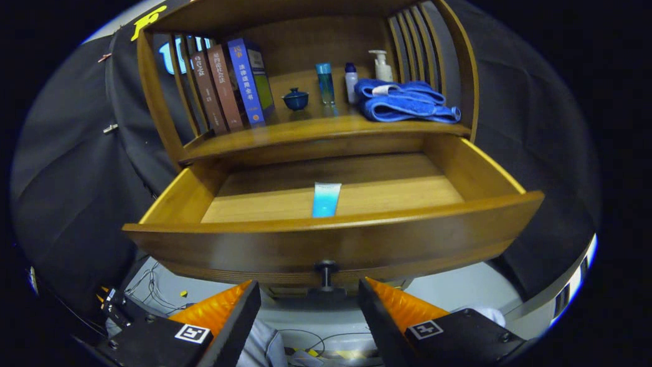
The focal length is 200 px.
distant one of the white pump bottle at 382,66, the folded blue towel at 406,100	white pump bottle
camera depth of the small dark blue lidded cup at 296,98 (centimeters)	45.8
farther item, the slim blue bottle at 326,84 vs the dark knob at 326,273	slim blue bottle
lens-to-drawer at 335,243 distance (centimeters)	14.6
